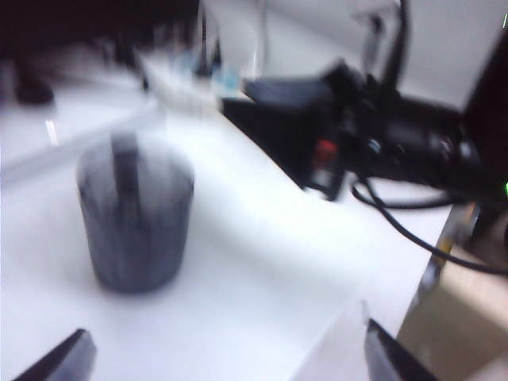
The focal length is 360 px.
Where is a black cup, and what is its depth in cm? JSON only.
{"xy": [136, 218], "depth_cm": 23.5}
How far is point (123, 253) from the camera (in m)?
0.253
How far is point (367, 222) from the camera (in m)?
0.428
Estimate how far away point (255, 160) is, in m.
0.459
